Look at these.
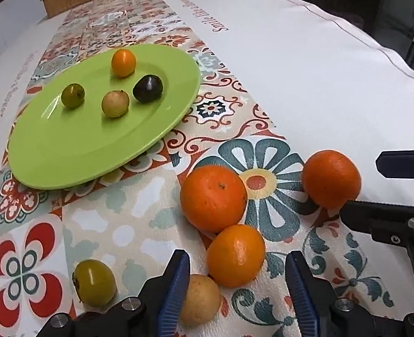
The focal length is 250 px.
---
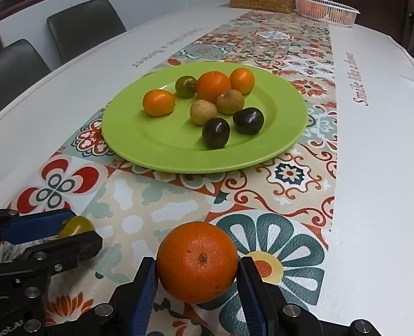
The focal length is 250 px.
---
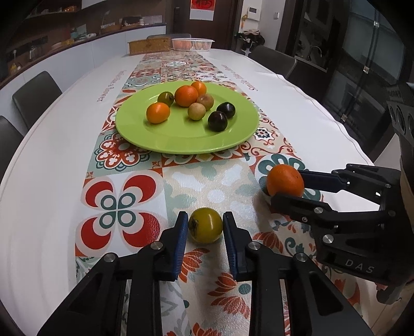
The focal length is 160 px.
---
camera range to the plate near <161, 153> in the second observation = 20.9 centimetres
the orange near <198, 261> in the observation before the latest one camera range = 10.4 centimetres
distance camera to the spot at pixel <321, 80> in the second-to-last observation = 33.9 centimetres
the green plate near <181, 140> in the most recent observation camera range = 18.0 centimetres
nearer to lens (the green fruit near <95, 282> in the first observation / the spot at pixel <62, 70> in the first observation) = The green fruit near <95, 282> in the first observation
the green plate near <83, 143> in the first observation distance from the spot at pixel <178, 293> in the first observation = 17.7 centimetres
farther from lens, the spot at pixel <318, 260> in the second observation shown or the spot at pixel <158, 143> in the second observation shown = The spot at pixel <158, 143> in the second observation shown
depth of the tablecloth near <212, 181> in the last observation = 16.5 centimetres
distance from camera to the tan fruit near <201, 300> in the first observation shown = 11.2 centimetres
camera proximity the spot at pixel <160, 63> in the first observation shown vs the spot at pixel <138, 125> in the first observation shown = The spot at pixel <138, 125> in the first observation shown
